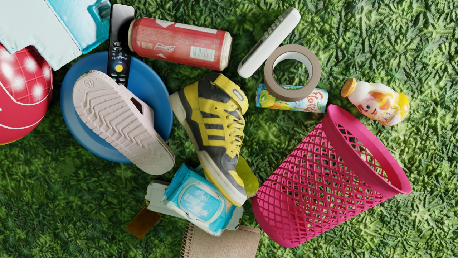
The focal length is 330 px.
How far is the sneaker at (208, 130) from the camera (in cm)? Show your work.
Edges: (185, 86), (244, 203)
Real span across the view ≈ 22.4 cm
Span in the image = √((244 - 185)² + (203 - 86)²) = 131 px
Depth = focal length · real span / span in the image = 330 · 22.4 / 131 = 56.4 cm
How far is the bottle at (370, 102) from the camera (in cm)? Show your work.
Edges: (343, 85), (406, 116)
Real span across the view ≈ 12.1 cm
Span in the image = √((406 - 343)² + (116 - 85)²) = 70 px
Depth = focal length · real span / span in the image = 330 · 12.1 / 70 = 57.0 cm
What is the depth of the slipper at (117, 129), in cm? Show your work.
Edges: (75, 82), (174, 161)
Real span across the view ≈ 23.4 cm
Span in the image = √((174 - 75)² + (161 - 82)²) = 127 px
Depth = focal length · real span / span in the image = 330 · 23.4 / 127 = 60.8 cm
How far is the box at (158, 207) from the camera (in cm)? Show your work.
Edges: (146, 192), (241, 218)
Real span across the view ≈ 20.9 cm
Span in the image = √((241 - 146)² + (218 - 192)²) = 98 px
Depth = focal length · real span / span in the image = 330 · 20.9 / 98 = 70.4 cm
